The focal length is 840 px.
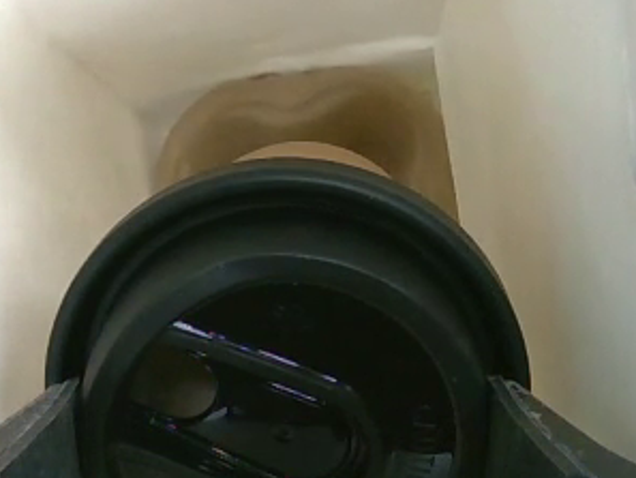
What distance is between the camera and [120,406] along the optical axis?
0.135 meters

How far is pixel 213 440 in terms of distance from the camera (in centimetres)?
14.2

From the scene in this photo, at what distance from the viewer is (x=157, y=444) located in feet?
0.456

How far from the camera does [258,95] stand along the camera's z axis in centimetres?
27.5

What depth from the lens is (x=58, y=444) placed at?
124 mm

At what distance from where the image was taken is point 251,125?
27.4 centimetres

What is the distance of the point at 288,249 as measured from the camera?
5.17 inches

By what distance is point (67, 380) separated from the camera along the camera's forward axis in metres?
0.149

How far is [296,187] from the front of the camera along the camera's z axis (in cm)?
13.9
